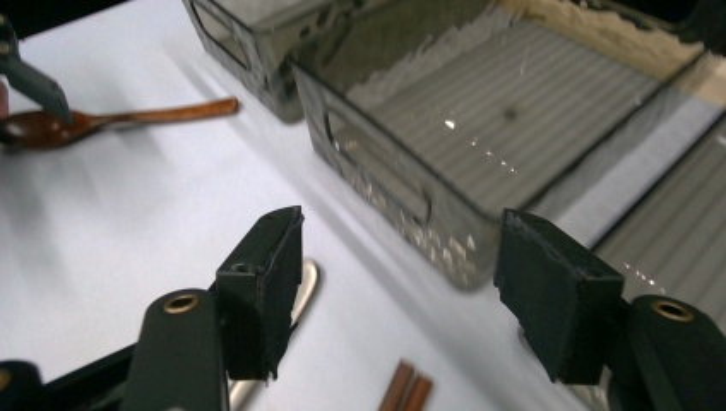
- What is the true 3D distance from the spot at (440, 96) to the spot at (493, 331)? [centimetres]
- Roughly 18.0 centimetres in a straight line.
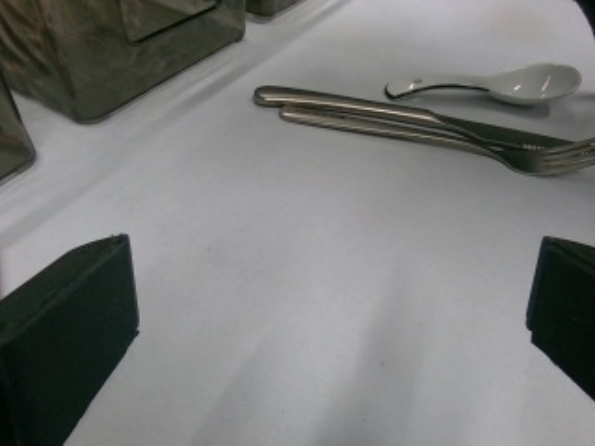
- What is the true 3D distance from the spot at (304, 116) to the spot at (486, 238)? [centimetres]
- Roughly 12.0 centimetres in a straight line.
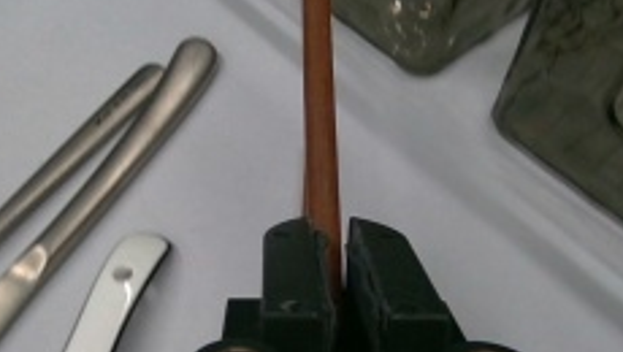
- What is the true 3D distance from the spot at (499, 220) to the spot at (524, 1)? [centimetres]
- Roughly 9.8 centimetres in a straight line.
